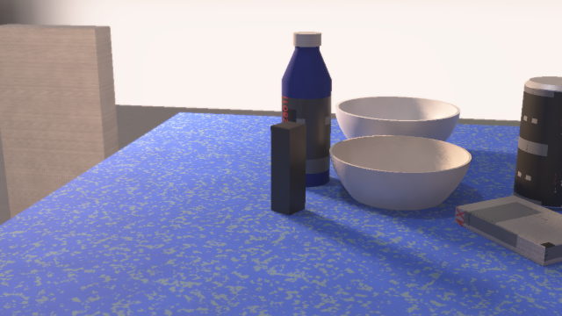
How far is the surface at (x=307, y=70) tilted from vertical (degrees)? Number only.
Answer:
24
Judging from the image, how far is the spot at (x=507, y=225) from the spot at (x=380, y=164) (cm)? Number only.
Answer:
20.2
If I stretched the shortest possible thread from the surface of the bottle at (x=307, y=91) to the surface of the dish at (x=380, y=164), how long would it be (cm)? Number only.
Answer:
0.7
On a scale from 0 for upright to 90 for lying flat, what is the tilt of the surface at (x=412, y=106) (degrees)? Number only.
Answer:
14
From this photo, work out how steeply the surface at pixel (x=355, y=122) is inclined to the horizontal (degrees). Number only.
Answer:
80
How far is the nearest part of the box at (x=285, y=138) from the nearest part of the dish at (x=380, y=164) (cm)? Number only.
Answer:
3.6
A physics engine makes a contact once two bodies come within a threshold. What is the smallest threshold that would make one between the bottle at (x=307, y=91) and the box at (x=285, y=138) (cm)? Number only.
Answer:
5.5
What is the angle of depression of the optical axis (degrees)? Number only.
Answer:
16
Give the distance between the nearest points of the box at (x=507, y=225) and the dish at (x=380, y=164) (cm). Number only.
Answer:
2.7
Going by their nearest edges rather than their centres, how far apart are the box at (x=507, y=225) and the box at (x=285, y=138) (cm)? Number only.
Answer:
14.1
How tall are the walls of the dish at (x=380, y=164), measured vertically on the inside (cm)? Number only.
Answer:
4.3
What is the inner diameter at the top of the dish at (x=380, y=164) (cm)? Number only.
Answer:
13.8
